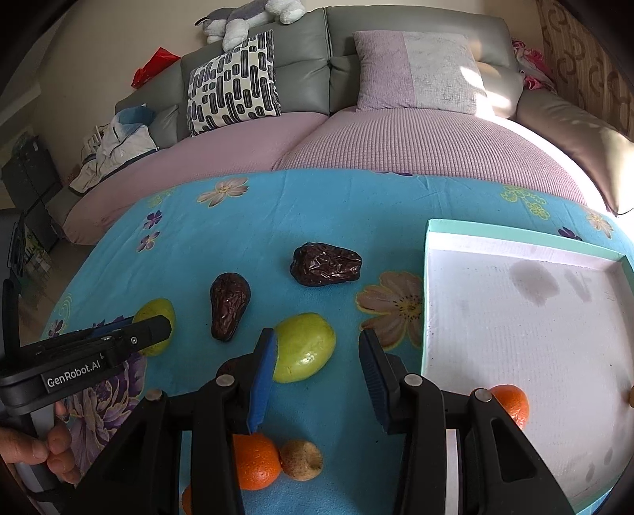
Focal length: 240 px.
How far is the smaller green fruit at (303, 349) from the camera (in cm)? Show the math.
Real size ≈ 4.2 cm
Edges: (303, 380), (305, 312)
Size in pixels = √((305 - 303)² + (380 - 312)²) = 68 px
Depth = focal length · real size / size in pixels = 240 · 4.2 / 68 = 14.8 cm
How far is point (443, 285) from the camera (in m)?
0.170
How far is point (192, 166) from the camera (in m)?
0.496
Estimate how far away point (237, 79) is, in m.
0.608
